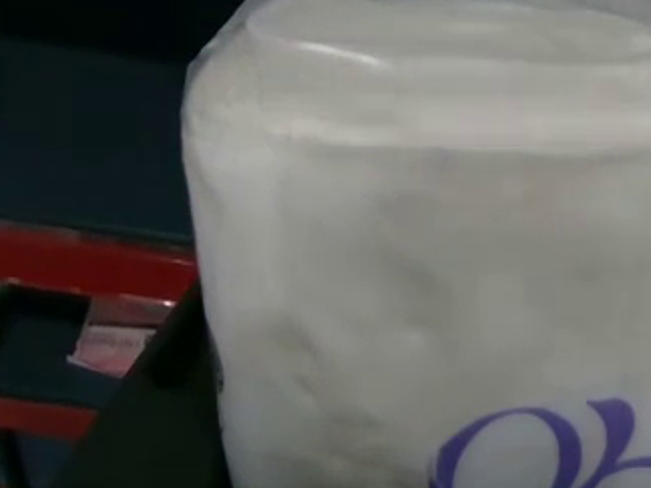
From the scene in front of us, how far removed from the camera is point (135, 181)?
0.41m

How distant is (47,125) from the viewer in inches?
17.02

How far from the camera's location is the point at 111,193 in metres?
0.41

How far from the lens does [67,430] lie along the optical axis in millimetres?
770

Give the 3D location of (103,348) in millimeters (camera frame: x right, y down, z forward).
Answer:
(-237, 113, 760)

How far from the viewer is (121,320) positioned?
0.77 meters

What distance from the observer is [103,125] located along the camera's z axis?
433mm

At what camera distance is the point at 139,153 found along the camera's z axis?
1.385 feet

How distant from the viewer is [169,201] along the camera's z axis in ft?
1.33

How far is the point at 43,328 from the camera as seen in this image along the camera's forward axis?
2.613 feet

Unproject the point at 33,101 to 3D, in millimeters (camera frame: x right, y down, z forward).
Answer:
(-182, -91, 441)
